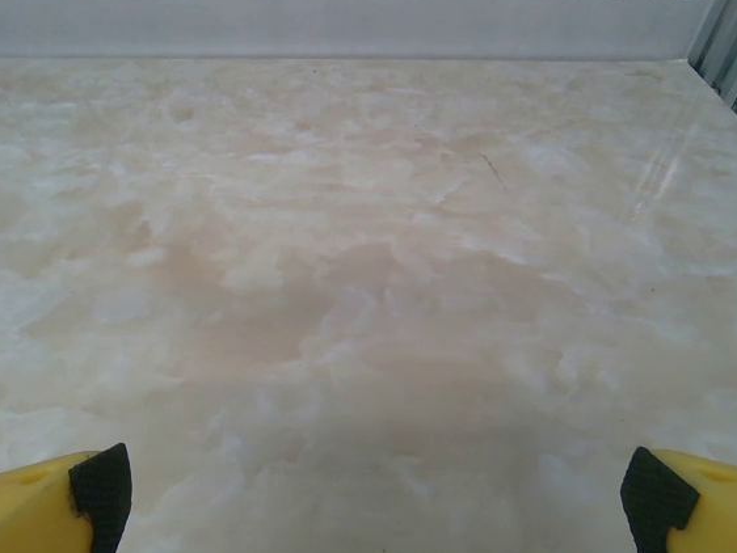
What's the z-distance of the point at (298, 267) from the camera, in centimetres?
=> Approximately 24.3 cm.
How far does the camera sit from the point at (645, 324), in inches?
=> 8.7 in.
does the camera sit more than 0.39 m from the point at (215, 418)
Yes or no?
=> No.
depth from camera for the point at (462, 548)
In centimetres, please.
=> It's roughly 16.0 cm from the lens.
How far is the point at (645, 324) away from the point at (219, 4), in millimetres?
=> About 368 mm.
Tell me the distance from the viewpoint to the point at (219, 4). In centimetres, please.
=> I'd estimate 39.2 cm.
